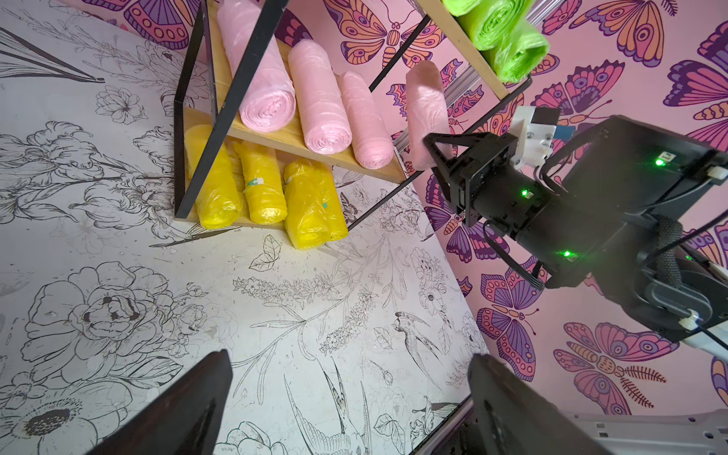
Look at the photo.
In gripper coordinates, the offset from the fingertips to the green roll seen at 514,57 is 18 centimetres right, 11 centimetres up and 26 centimetres forward.
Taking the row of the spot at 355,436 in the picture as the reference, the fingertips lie above it.
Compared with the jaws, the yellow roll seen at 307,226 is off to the left.
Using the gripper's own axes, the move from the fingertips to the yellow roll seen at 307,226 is 7 centimetres left, 10 centimetres down and 29 centimetres forward.
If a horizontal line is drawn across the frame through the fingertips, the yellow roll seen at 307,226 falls above it.
